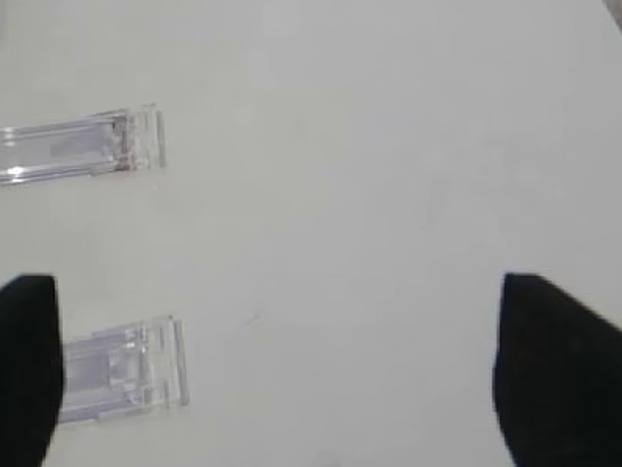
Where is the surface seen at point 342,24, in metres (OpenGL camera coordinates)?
(0.018, 0.120, -0.432)

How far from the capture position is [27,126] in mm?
375

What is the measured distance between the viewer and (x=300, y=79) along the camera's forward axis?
407mm

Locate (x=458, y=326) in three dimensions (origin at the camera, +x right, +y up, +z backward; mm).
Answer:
(63, -39, -334)

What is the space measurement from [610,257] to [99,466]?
0.238 meters

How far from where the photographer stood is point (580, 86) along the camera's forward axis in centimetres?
41.7

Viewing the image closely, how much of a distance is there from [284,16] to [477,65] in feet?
0.369

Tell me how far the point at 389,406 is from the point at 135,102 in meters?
0.198

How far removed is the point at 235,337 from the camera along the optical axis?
1.054ft

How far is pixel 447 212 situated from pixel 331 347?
9.1 centimetres

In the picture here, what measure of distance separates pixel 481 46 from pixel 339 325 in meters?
0.196

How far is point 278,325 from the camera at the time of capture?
32.6cm

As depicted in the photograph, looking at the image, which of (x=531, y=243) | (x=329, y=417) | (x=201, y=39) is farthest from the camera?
(x=201, y=39)

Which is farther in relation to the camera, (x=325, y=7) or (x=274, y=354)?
(x=325, y=7)

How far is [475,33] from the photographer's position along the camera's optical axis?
43.5 cm

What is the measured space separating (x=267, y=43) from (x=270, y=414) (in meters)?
0.211

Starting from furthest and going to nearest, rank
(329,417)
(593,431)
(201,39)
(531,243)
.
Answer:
(201,39)
(531,243)
(329,417)
(593,431)

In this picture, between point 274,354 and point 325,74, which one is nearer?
point 274,354

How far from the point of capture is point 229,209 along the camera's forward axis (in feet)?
1.168

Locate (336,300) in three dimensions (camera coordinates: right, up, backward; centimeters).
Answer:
(1.1, -2.9, -33.5)

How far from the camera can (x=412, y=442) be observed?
0.308 metres

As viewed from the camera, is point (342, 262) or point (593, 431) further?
point (342, 262)

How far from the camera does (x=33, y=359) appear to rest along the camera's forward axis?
108mm
